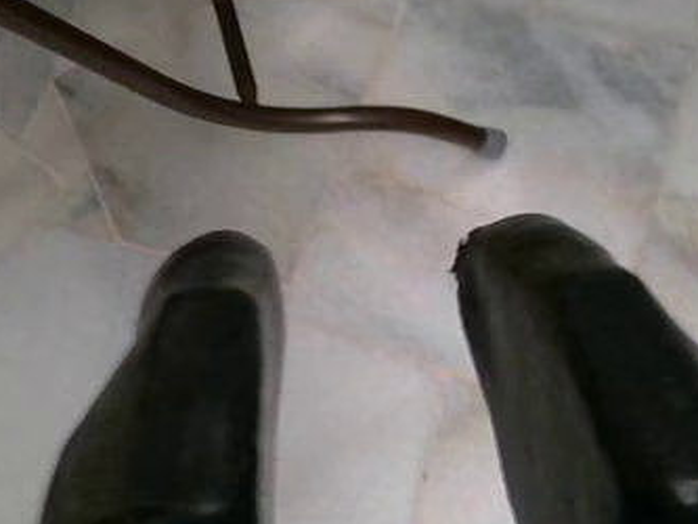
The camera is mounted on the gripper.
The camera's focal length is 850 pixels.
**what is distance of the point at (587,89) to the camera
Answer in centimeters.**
76.6 cm.

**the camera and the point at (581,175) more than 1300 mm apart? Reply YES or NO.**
NO.

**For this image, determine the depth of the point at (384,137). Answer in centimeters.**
77.1 cm.

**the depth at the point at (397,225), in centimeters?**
73.7 cm.

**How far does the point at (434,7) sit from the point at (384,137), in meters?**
0.149 m.

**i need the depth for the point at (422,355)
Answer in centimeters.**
69.3 cm.

